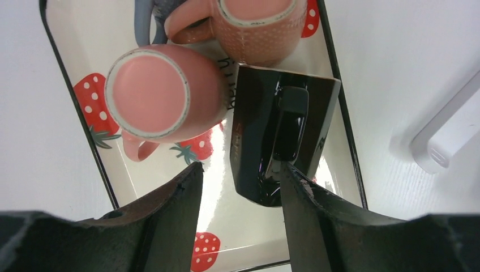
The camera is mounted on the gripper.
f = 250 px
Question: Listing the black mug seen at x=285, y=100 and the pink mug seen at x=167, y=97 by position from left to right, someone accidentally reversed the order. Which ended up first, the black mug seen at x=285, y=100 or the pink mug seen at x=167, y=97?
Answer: the black mug

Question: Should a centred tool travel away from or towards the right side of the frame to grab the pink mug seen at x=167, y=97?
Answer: away from

